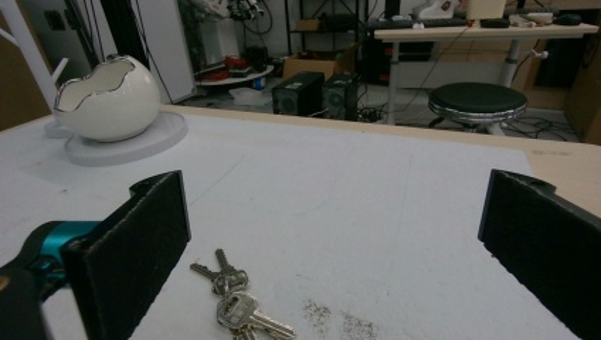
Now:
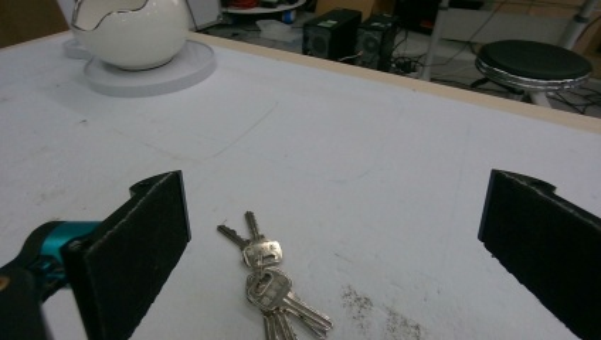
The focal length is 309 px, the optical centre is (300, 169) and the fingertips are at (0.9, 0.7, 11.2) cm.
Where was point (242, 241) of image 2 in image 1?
[213, 274]
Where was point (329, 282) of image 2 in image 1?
[292, 299]
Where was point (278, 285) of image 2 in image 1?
[245, 305]
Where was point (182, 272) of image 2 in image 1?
[159, 308]
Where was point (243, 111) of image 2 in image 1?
[212, 165]
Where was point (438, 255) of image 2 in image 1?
[387, 264]
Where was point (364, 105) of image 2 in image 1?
[321, 148]
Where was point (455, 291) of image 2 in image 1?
[402, 291]
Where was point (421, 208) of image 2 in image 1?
[371, 228]
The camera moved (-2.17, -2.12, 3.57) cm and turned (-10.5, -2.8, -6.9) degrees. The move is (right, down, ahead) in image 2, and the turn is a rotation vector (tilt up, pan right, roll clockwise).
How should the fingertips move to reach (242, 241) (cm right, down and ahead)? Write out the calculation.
Same point in image 1: (213, 274)
Lens distortion: small
With the camera's turn undone = (213, 274) rotated by (10.5, 2.8, 6.9) degrees = (224, 204)
Parallax in y = 204 - 241 = -37 px
Pixels from centre = 204 - 169 = 35 px
Depth = (focal length × move down - pixels from centre × move ahead) / parallax = (309 × (-2.12) - 35 × 3.57) / (-37) = (-655.08 - 124.95) / (-37) = -780.03 / (-37) = 21.1 cm
Right of the camera = (x - centre x) × depth / focal length = (242 - 300) × 21.1 / 309 = -4.0 cm
Down from the camera = (y - centre y) × depth / focal length = (241 - 169) × 21.1 / 309 = 4.9 cm
From the fingertips = (right, down, depth) - fingertips = (-4.0, 4.9, 21.1) - (0.9, 0.7, 11.2) = (-4.9, 4.2, 9.9) cm
If I closed now, would that point be between the fingertips? no
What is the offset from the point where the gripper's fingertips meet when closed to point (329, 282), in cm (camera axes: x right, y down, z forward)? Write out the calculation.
Same point in image 1: (292, 299)
Lens distortion: small
With the camera's turn undone = (292, 299) rotated by (10.5, 2.8, 6.9) degrees = (296, 236)
Parallax in y = 236 - 282 = -46 px
Pixels from centre = 236 - 169 = 67 px
Depth = (focal length × move down - pixels from centre × move ahead) / parallax = (309 × (-2.12) - 67 × 3.57) / (-46) = (-655.08 - 239.19) / (-46) = -894.27 / (-46) = 19.4 cm
Right of the camera = (x - centre x) × depth / focal length = (329 - 300) × 19.4 / 309 = 1.8 cm
Down from the camera = (y - centre y) × depth / focal length = (282 - 169) × 19.4 / 309 = 7.1 cm
From the fingertips = (right, down, depth) - fingertips = (1.8, 7.1, 19.4) - (0.9, 0.7, 11.2) = (0.9, 6.4, 8.2) cm
If I closed now, would that point be between the fingertips? no
